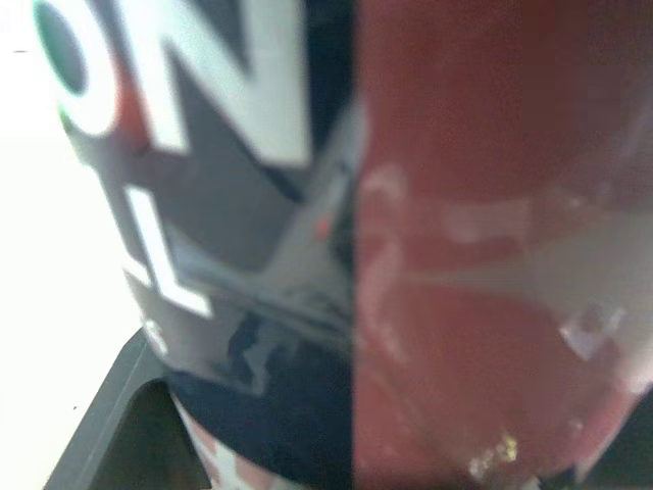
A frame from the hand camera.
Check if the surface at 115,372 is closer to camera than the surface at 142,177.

No.

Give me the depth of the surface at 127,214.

0.049 meters.

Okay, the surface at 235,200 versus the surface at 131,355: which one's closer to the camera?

The surface at 235,200.

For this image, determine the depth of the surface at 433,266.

0.042 meters.

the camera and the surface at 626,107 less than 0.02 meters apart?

No.

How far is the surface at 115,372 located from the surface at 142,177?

0.038 meters.

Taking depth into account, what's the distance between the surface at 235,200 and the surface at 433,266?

0.022 meters.

